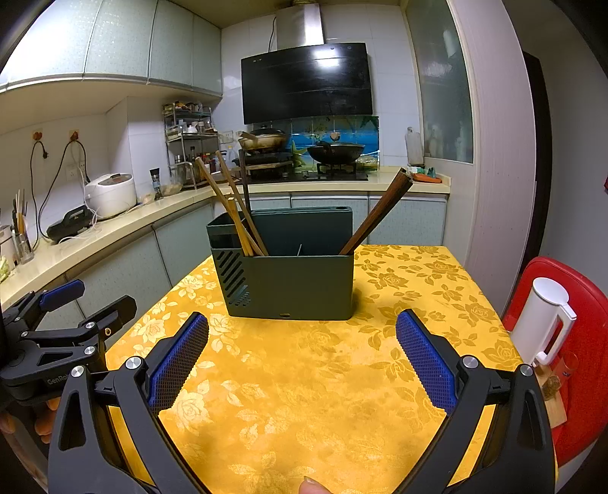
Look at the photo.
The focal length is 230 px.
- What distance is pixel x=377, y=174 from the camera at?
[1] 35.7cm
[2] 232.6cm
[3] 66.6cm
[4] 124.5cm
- [4]
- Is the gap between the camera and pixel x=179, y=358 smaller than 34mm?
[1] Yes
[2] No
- [2]
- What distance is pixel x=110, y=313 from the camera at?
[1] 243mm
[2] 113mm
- [2]
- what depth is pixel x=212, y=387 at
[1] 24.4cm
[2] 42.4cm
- [1]
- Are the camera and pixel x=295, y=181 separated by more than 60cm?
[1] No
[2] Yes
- [2]
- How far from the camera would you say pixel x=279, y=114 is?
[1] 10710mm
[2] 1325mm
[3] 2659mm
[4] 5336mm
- [2]
